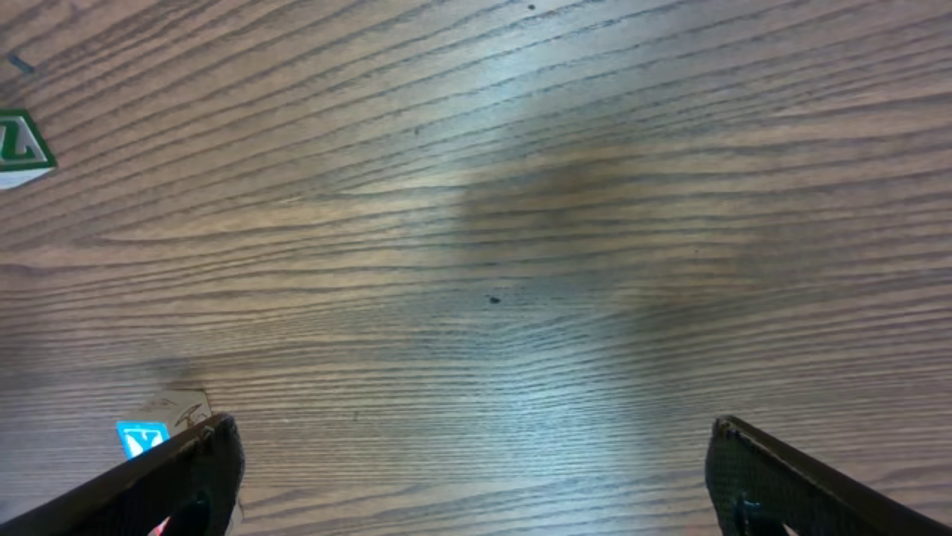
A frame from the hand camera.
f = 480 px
How far away from the fingertips is the block at (27,158)? In centimeters, please. Leave out the unit.
Answer:
26.8
